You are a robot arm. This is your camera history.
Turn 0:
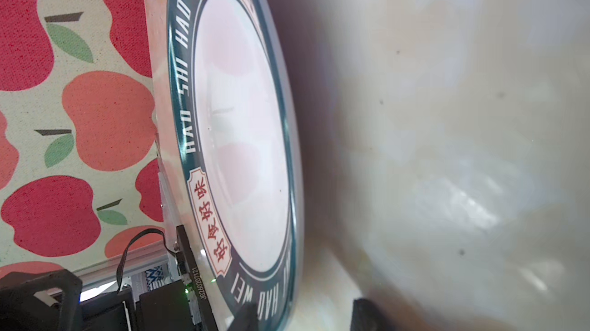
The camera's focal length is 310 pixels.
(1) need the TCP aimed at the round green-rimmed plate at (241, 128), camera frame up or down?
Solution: Up
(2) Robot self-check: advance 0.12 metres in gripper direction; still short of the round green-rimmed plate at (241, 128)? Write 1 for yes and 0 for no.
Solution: 0
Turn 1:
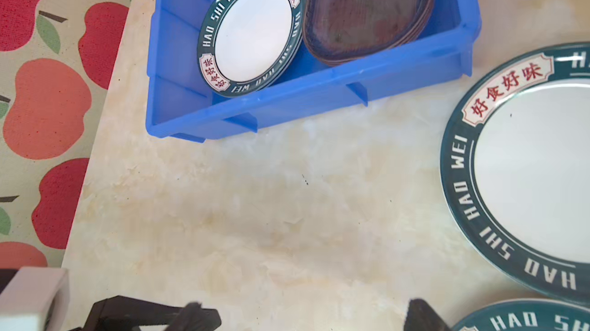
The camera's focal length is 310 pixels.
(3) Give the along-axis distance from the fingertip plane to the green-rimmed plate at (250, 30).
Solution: 0.385 metres
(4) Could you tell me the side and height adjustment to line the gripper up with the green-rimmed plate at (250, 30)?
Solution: Left by 0.071 metres, up by 0.031 metres
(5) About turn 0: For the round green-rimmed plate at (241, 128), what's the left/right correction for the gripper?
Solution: Left by 0.030 metres
